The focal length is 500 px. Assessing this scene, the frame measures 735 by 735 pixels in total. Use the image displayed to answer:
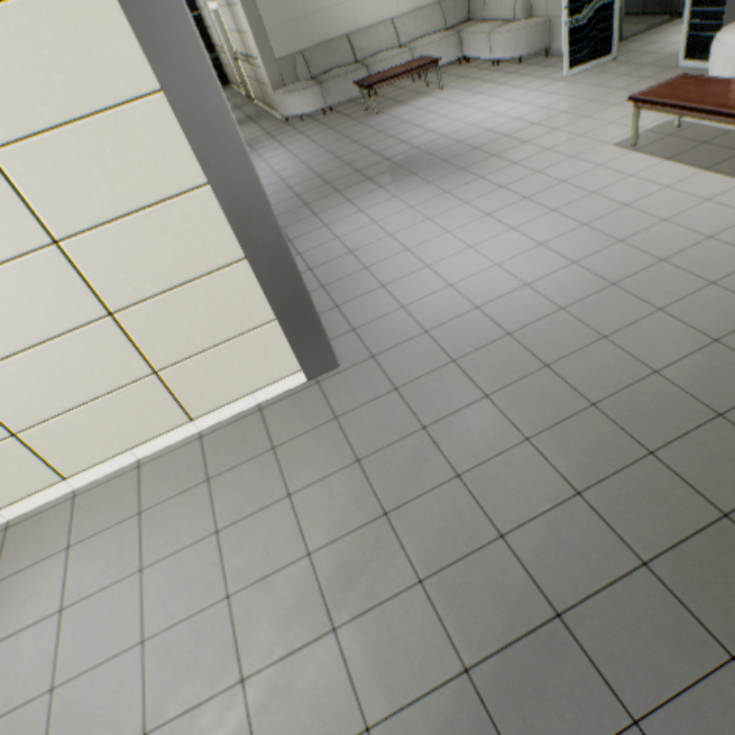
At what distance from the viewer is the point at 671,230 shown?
436 centimetres

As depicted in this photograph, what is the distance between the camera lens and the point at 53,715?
2.59m

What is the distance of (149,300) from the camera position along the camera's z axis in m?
3.48

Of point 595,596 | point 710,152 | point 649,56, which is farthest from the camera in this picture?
point 649,56

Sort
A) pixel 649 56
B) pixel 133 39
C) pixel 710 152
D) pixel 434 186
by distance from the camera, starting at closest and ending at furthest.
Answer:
pixel 133 39
pixel 710 152
pixel 434 186
pixel 649 56

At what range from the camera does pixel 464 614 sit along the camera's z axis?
2.32m

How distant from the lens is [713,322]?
11.0 ft

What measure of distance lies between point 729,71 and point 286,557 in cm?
747

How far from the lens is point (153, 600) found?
2.96 metres

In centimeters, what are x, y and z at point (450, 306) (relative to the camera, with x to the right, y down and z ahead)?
(75, -52, 443)

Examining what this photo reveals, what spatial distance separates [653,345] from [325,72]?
10.6 meters

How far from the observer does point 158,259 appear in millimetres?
3378

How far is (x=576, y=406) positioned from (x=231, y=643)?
2.46m

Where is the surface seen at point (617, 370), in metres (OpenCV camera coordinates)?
(1.71, 0.03, 3.26)

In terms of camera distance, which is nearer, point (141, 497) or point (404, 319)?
point (141, 497)

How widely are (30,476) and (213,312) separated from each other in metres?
1.81

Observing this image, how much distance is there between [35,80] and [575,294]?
367 centimetres

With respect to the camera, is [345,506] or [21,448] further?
[21,448]

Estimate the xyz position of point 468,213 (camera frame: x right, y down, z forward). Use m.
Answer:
(1.18, -1.73, 5.78)

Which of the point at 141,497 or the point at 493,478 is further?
the point at 141,497

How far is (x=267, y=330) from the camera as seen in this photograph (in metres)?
3.86

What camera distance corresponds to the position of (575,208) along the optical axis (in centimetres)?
517

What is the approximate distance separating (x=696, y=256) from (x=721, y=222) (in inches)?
23.7
